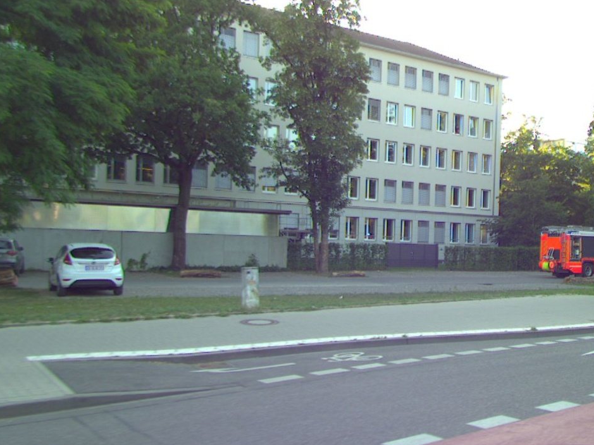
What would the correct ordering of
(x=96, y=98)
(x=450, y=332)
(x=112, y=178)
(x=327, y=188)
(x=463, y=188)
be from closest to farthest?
(x=450, y=332) < (x=96, y=98) < (x=327, y=188) < (x=112, y=178) < (x=463, y=188)

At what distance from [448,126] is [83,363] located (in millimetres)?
50899

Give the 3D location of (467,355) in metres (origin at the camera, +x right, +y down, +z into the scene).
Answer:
(2.62, 1.96, 9.31)

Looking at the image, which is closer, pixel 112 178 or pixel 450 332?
pixel 450 332

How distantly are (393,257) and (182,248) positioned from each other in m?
14.6

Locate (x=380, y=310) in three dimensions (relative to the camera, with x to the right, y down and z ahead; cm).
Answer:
(190, 192, 1407)

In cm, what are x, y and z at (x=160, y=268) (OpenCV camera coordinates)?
(-712, 242, 3505)

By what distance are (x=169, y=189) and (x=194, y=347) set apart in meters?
36.6

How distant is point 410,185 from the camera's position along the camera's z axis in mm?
53800

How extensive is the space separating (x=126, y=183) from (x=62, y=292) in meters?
26.7

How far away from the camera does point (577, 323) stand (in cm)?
1259

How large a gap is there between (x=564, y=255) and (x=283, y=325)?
29.9 metres

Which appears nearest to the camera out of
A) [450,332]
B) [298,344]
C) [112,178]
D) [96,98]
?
[298,344]

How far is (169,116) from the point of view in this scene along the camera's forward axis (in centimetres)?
3043

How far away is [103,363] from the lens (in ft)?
27.8

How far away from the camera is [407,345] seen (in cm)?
1047

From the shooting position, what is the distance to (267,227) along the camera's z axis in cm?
3839

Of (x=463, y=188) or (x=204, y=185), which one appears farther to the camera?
(x=463, y=188)

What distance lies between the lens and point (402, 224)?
53.4 metres

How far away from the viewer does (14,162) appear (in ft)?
58.8

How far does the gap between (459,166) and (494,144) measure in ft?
14.4

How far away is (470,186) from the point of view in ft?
186

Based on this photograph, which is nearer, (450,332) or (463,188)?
(450,332)
